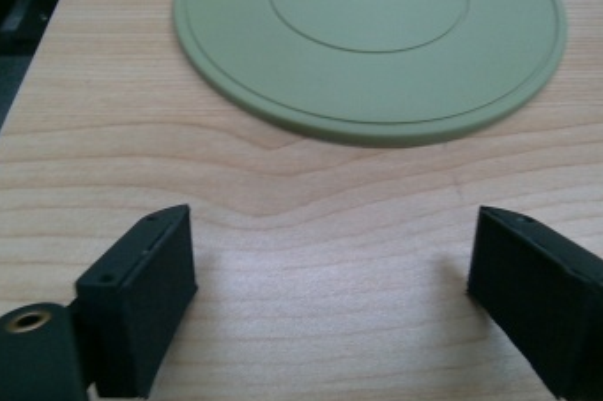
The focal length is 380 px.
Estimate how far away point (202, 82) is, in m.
0.139
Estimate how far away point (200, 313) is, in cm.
9.8
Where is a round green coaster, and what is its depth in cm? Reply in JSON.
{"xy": [368, 71], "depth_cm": 13.4}
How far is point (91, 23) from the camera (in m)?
0.155
